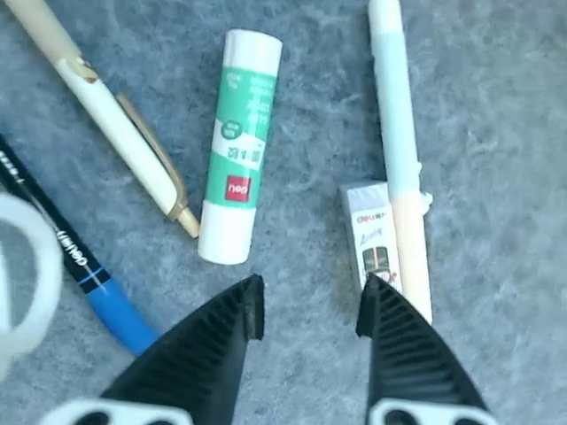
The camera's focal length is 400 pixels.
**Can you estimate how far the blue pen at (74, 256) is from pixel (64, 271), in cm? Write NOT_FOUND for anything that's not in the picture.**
1.7cm.

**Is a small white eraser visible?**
Yes.

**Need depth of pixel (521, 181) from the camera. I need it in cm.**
16.0cm.

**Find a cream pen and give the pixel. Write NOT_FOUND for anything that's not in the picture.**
(106, 106)

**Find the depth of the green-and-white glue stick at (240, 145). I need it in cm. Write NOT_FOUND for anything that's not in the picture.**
13.8cm.

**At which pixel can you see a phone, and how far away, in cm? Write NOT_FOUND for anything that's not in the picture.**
NOT_FOUND

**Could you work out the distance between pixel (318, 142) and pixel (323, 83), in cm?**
2.2cm.

